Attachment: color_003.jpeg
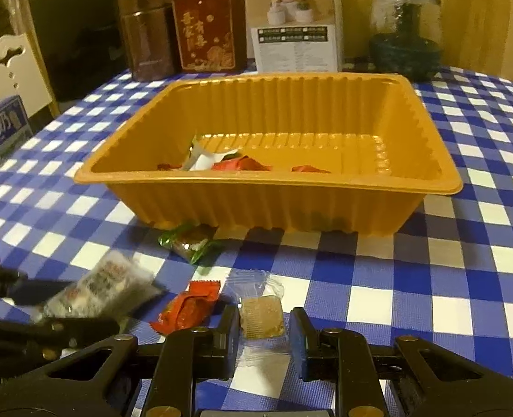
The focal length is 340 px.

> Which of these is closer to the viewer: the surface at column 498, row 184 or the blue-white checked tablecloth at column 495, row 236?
blue-white checked tablecloth at column 495, row 236
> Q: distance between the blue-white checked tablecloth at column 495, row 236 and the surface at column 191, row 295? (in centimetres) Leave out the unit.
23.7
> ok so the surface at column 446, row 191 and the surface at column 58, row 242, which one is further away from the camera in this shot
surface at column 58, row 242
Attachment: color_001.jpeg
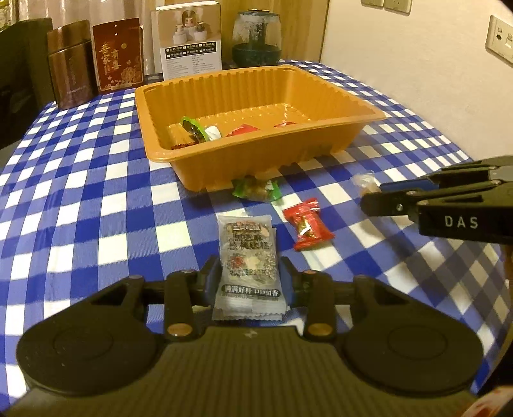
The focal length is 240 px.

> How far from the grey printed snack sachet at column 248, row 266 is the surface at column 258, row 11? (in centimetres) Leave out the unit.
57.9
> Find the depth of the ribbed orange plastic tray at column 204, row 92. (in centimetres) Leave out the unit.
33.1
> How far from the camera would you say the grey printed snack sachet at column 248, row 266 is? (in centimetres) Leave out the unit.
14.6
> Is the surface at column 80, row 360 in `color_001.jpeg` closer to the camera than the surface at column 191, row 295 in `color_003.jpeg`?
Yes
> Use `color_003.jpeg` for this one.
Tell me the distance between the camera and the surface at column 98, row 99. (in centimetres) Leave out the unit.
57.2
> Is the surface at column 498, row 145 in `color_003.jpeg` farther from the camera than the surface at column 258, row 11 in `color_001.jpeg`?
No
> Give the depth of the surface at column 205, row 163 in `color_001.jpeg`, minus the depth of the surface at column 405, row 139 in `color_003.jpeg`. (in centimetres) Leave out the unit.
-8.0
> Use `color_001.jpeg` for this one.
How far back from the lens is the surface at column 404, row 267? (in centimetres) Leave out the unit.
17.7
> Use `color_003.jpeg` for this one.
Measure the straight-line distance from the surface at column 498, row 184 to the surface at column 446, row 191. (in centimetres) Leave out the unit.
16.7
